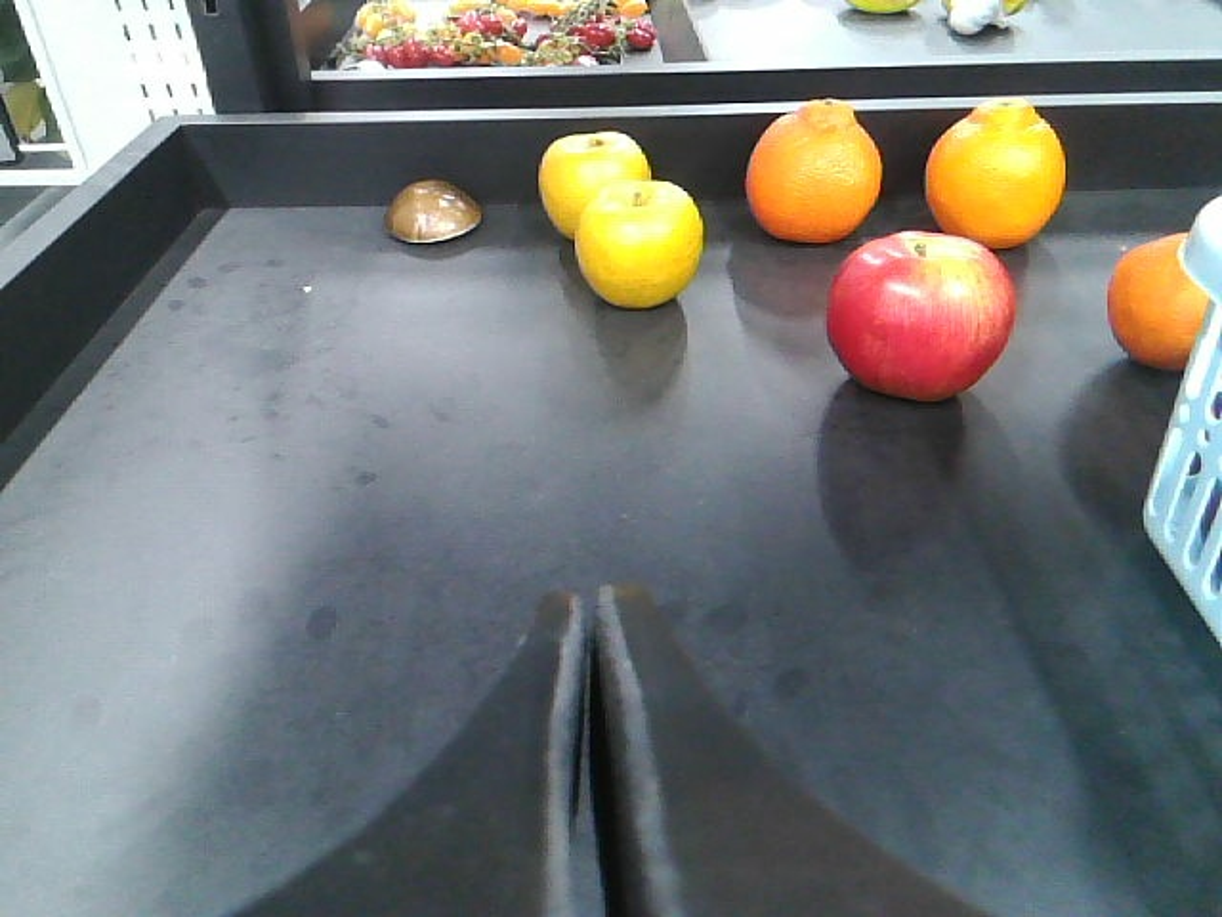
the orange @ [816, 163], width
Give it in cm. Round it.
9cm
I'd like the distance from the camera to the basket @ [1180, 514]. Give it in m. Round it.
0.39m
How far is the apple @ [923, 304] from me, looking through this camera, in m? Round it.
0.48m
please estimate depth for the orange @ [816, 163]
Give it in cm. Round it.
65cm
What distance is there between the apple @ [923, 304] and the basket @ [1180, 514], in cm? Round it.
15cm
